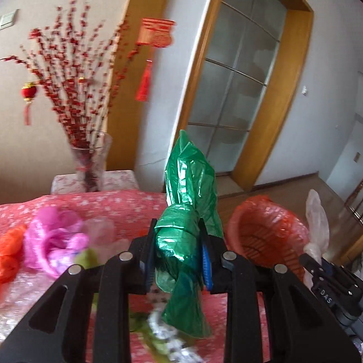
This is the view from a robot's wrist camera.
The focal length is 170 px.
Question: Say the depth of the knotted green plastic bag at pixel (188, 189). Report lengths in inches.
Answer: 5.1in

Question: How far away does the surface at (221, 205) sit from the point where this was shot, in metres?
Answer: 1.492m

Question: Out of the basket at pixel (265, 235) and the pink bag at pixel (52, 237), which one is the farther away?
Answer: The basket

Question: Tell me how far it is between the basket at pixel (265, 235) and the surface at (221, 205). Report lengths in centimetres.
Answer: 101.9cm

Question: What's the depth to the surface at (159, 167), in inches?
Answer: 40.2in

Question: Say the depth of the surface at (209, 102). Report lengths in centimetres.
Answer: 123.7cm

